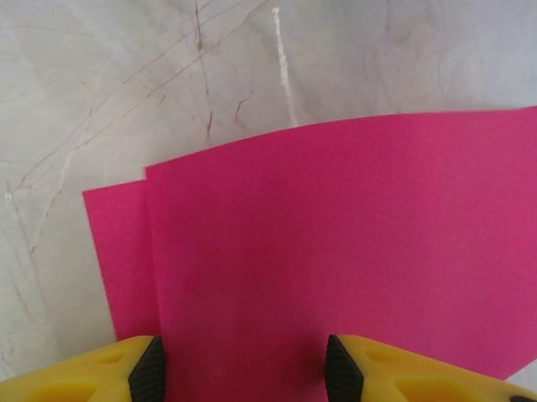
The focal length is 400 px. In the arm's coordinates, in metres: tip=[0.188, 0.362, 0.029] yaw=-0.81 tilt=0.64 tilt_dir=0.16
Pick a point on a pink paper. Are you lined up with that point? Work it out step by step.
Pink paper: pixel (117, 214)
Where the gripper would land if lowered straight down: (226, 342)
Gap right in the image ≈ -0.027 m
Gap up in the image ≈ 0.034 m
Image right, in the arm's axes = (cos(yaw), sin(yaw)) = (cos(-0.81), sin(-0.81)) = (0.689, -0.724)
Image up, in the arm's axes = (-sin(yaw), cos(yaw)) = (0.724, 0.689)
Move = gap right × image right + gap up × image up = -0.027 × (0.689, -0.724) + 0.034 × (0.724, 0.689) = (0.006, 0.043) m
Target = tip + move = (0.188, 0.362) + (0.006, 0.043) = (0.194, 0.405) m
Distance to move = √(0.006² + 0.043²) = 0.043 m
Lined up (within 0.02 m)? 0.043 ≥ 0.02, so no
